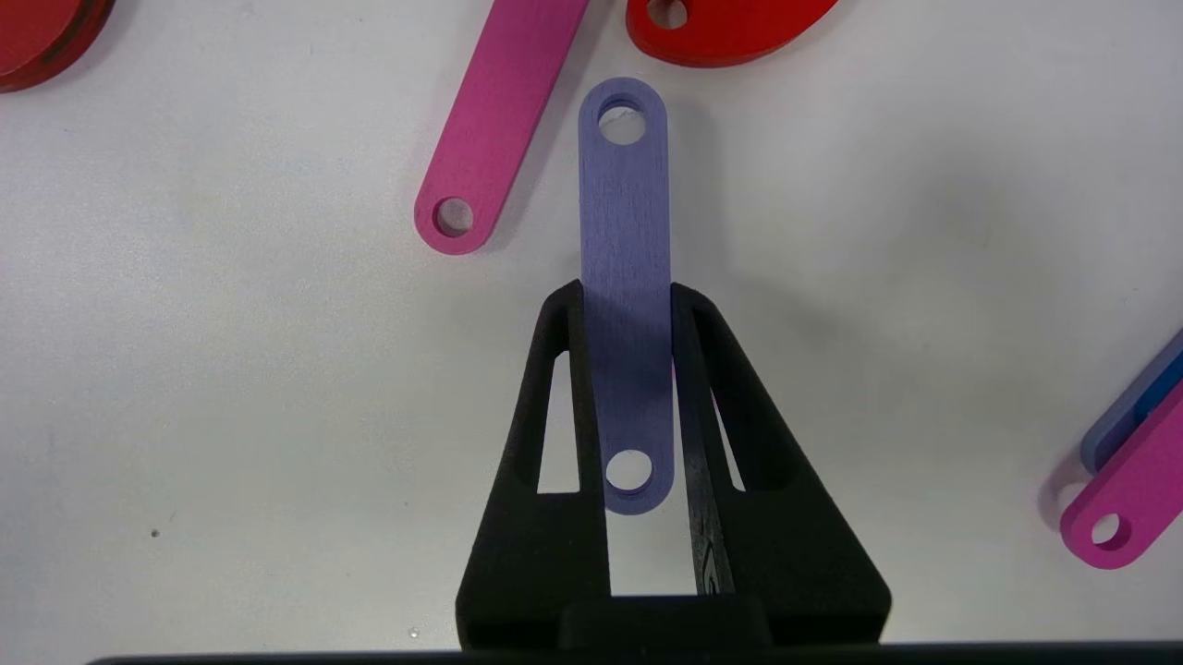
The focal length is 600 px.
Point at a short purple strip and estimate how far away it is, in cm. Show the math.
Position in the image: (624, 278)
Edge pixels: (622, 77), (630, 514)
Size in the image = √((630 − 622)² + (514 − 77)²) = 437 px
Actual size ≈ 8.6 cm
Distance = focal length × actual size / size in the image = 600 × 8.6 / 437 = 11.8 cm
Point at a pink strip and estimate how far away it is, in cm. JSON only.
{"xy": [499, 121], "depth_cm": 12.9}
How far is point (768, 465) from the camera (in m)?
0.088
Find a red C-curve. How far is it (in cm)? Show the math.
Position in the image: (721, 29)
Edge pixels: (628, 34), (801, 34)
Size in the image = 801 − 628 = 173 px
Actual size ≈ 3.7 cm
Distance = focal length × actual size / size in the image = 600 × 3.7 / 173 = 12.8 cm
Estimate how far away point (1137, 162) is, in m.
0.140
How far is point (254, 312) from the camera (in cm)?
14.1
